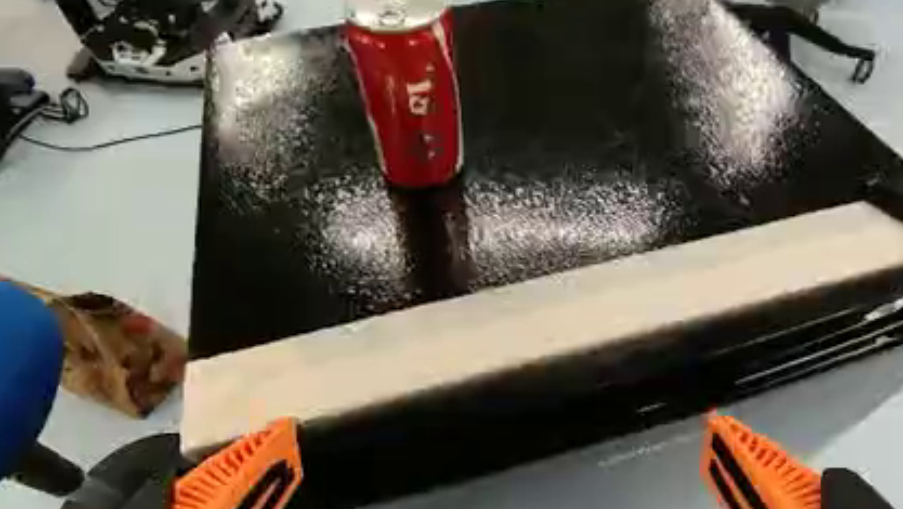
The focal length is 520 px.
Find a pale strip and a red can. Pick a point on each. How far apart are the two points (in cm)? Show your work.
Pale strip: at (561, 317), depth ≈ 27.8 cm
Red can: at (408, 92), depth ≈ 28.6 cm
Offset across the image ≈ 15.0 cm
Depth offset = 28.6 - 27.8 = 0.8 cm
Total distance = √(offset across the image² + depth offset²) = √(15.0² + 0.8²) = 15.0 cm
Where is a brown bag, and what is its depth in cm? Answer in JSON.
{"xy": [107, 343], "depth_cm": 95.5}
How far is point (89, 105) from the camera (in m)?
1.79
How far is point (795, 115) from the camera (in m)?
0.38
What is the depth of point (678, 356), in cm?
27.3
